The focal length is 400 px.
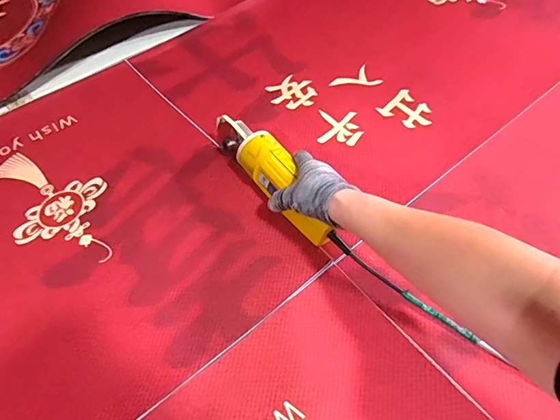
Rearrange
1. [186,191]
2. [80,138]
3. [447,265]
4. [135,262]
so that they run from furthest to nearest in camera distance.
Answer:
[80,138]
[186,191]
[135,262]
[447,265]

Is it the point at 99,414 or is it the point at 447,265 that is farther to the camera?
the point at 99,414

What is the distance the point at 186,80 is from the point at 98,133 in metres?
0.185

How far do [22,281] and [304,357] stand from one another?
0.381 m

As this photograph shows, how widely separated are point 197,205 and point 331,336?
0.835 feet

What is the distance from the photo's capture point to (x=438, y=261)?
0.319 meters

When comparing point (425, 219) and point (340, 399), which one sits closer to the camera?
point (425, 219)

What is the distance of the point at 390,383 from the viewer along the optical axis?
1.405ft

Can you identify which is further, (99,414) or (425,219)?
(99,414)

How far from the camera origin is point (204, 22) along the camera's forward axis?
0.828m

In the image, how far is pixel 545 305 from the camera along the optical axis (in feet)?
0.851

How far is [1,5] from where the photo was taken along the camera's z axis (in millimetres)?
911

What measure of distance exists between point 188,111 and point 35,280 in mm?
345

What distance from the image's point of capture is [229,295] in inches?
19.43

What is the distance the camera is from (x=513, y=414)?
0.406 metres

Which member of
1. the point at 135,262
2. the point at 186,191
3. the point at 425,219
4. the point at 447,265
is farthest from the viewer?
the point at 186,191

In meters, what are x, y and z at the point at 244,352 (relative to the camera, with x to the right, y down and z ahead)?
(-0.041, 0.161, 0.454)

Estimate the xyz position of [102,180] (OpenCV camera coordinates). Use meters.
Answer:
(-0.270, -0.045, 0.609)

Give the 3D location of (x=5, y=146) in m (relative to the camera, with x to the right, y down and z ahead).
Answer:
(-0.453, -0.104, 0.660)

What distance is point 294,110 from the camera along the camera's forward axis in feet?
2.205

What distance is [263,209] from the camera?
547 millimetres

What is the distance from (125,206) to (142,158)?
0.091 metres

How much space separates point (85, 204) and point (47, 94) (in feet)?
0.943
